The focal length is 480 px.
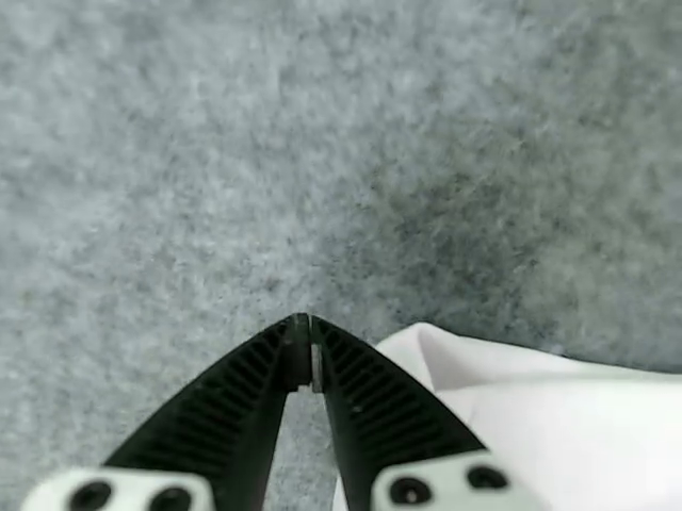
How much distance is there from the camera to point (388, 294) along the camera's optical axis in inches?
5.07

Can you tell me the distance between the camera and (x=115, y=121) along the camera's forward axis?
0.108m

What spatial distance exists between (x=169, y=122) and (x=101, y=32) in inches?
0.84

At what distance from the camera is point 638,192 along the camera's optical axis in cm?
11.6

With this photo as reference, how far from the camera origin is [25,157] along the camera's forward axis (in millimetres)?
112

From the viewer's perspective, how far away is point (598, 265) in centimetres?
12.4

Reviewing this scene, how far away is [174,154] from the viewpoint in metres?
0.111

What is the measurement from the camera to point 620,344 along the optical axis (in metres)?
0.137

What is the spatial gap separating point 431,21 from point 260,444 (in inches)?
3.58

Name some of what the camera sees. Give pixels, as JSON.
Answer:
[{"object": "white shirt", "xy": [554, 427]}]

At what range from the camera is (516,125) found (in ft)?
0.355

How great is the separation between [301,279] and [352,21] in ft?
0.203

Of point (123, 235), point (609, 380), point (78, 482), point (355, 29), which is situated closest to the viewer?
point (78, 482)

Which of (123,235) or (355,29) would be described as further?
(123,235)

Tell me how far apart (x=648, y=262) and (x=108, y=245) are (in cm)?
13.7

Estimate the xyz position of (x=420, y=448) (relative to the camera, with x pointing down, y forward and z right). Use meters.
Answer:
(0.034, 0.084, 0.016)

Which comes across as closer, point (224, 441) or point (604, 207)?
point (224, 441)

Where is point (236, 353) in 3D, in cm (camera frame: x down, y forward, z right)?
(2.4, 11.2, -2.1)
